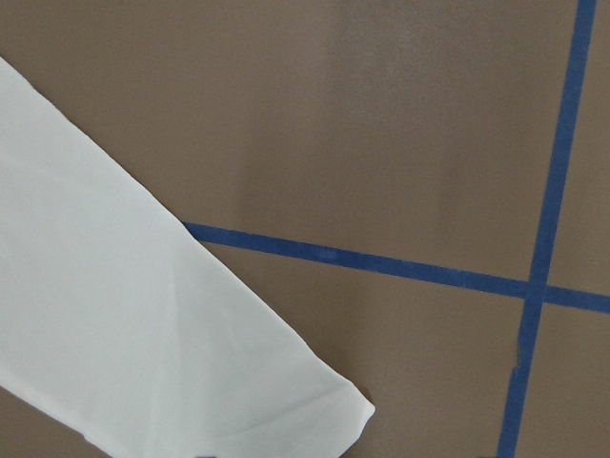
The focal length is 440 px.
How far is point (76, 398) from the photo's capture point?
0.281 meters

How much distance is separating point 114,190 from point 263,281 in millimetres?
110

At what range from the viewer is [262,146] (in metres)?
0.269

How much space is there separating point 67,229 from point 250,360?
143mm

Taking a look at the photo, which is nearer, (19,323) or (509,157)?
(509,157)

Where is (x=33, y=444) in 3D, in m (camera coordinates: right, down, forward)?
(-0.178, 0.141, 0.286)

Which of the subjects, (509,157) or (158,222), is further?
(158,222)

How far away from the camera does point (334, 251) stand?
0.264m

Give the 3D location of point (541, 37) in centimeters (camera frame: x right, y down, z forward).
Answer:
(13.4, -10.8, 25.0)

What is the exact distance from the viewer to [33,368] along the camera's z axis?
284 millimetres

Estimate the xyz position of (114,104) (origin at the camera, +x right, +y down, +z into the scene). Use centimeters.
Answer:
(-12.1, -7.8, 27.9)

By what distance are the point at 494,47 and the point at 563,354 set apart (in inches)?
7.11

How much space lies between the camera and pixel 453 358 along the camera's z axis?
0.258 m

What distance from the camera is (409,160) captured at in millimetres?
259

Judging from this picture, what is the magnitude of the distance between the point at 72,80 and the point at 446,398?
0.303m

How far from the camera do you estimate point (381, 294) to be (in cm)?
26.2

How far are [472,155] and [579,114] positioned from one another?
62mm

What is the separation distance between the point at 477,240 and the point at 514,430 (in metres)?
0.112

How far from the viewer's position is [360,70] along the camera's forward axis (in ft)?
0.859

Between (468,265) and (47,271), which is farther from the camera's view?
(47,271)

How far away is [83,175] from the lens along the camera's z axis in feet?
0.919
